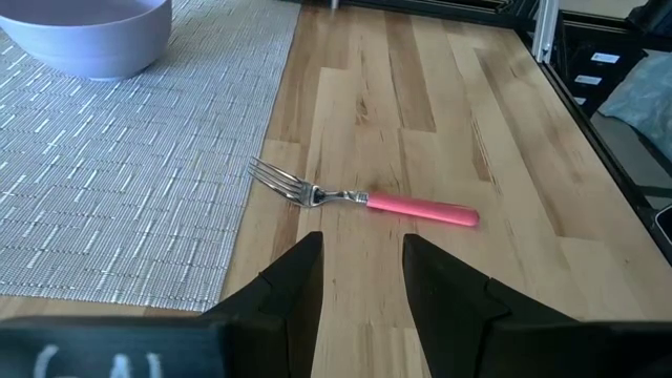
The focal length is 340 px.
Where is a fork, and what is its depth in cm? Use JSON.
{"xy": [362, 200], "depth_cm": 28.6}
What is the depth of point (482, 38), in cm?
54.1
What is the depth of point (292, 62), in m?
0.42
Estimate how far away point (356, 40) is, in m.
0.48
